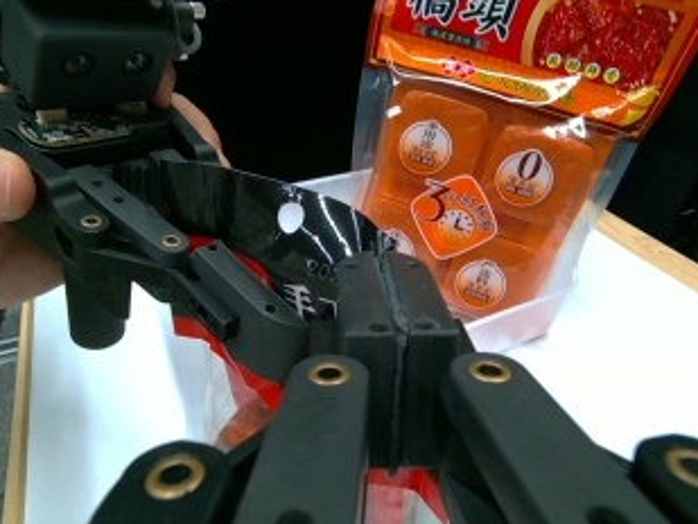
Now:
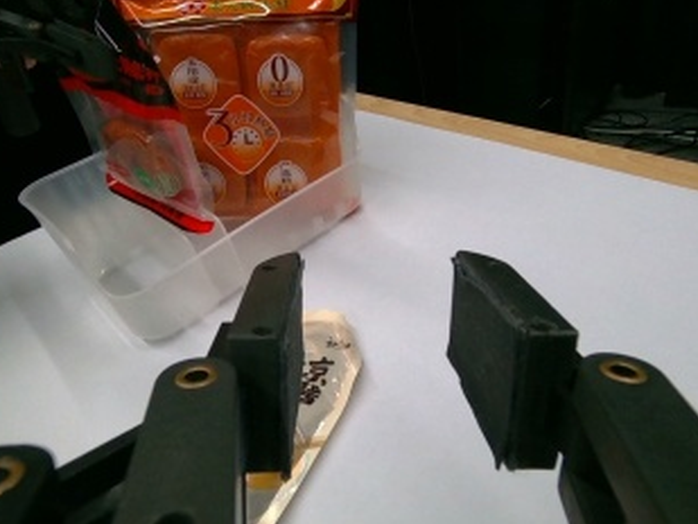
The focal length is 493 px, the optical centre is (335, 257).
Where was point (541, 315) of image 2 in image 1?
on the gripper
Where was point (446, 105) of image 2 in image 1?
hidden
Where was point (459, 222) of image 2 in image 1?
[667, 402]
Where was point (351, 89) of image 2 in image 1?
[597, 210]
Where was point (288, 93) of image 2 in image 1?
[526, 194]
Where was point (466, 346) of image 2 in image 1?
on the gripper
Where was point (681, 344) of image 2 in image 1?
out of view
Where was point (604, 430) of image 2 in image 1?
on the gripper
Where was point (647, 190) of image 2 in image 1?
out of view
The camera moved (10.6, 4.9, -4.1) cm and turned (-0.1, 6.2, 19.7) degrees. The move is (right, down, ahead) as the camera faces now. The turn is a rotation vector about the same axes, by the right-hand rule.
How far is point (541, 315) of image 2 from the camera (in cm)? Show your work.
Match in image 1: it moves with the camera, so can't triangulate
Depth by eye ≈ 7.5 cm
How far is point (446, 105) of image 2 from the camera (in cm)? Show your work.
Match in image 1: hidden, so can't triangulate
Depth by eye ≈ 167.3 cm
